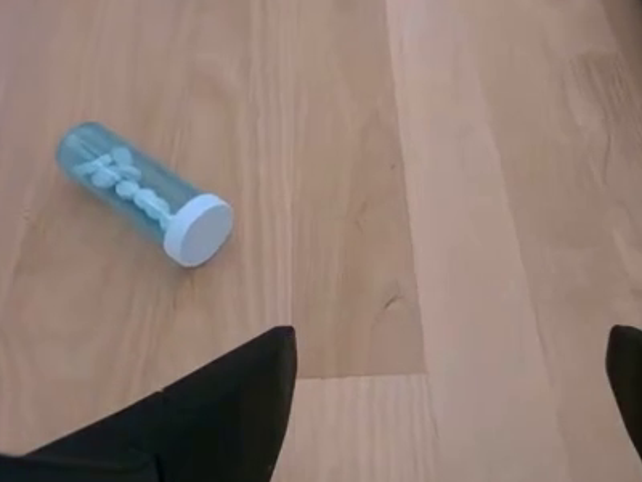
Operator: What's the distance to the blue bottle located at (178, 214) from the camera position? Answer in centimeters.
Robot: That's 17.0 cm.
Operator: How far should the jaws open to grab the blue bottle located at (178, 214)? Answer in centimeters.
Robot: 2.1 cm wide.
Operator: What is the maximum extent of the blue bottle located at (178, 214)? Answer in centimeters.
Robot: Around 6.6 cm, longest side.
